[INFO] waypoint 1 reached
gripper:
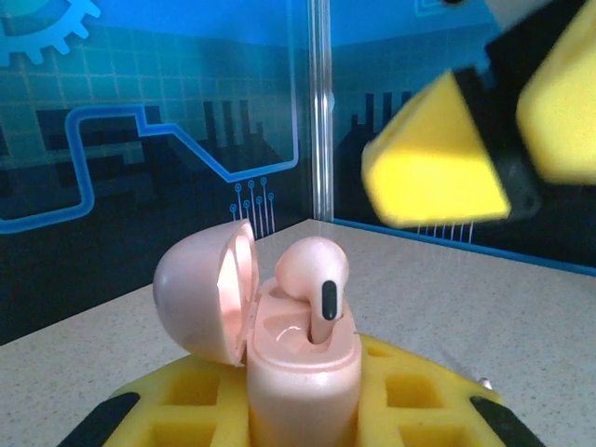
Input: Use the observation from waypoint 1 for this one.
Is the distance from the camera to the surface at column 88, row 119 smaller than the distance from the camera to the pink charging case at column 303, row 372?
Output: nope
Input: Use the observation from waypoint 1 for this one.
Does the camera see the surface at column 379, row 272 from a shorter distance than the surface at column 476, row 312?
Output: nope
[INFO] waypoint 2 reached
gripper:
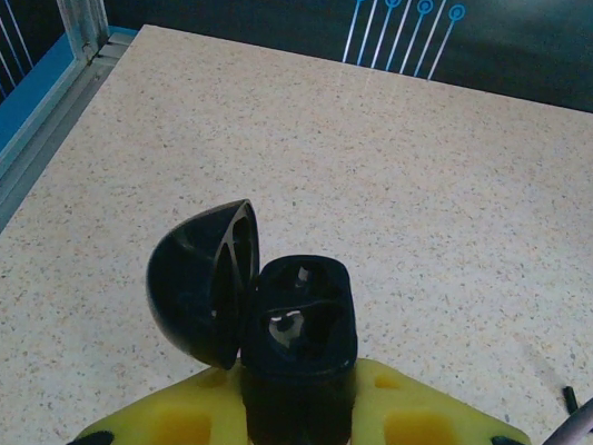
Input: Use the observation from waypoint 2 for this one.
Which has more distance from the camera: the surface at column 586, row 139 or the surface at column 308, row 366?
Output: the surface at column 586, row 139
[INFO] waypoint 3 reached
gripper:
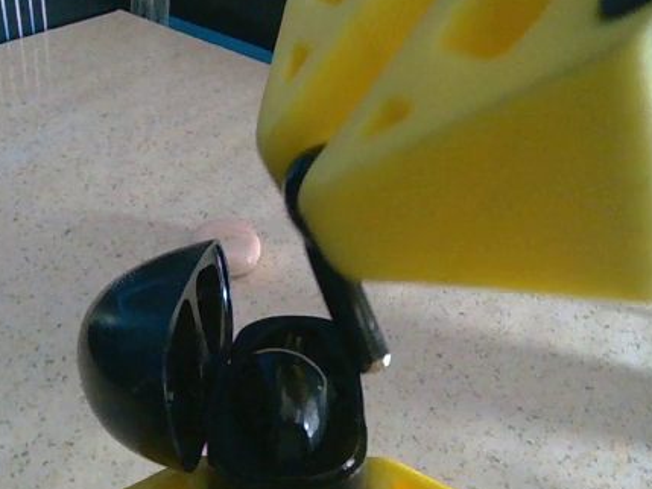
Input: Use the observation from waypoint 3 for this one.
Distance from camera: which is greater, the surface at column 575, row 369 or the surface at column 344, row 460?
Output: the surface at column 575, row 369
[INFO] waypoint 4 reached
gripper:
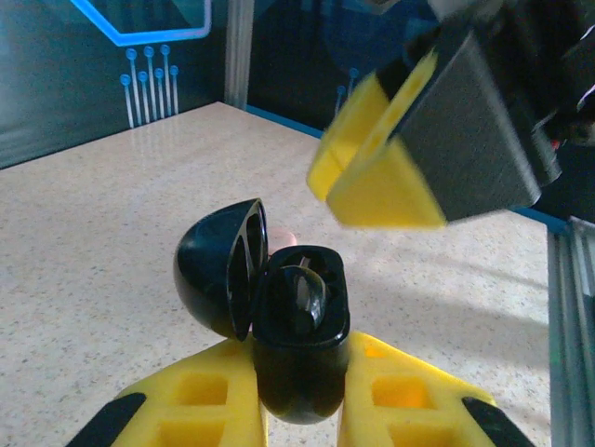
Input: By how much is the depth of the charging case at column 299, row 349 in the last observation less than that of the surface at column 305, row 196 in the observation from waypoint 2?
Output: 337 millimetres
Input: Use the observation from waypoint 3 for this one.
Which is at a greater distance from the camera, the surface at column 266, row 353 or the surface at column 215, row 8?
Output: the surface at column 215, row 8
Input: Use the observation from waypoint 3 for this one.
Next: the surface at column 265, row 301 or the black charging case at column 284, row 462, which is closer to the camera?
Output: the black charging case at column 284, row 462
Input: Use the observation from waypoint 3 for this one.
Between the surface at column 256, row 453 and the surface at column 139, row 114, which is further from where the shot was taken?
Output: the surface at column 139, row 114
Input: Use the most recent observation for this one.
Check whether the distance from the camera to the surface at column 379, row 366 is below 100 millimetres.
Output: yep
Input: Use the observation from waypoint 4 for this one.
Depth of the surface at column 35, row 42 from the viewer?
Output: approx. 479 millimetres
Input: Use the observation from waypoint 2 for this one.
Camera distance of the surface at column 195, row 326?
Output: approx. 69 millimetres
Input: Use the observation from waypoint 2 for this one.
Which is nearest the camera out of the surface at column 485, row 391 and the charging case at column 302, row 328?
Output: the charging case at column 302, row 328
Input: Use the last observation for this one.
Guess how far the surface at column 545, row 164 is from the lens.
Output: approx. 123 millimetres
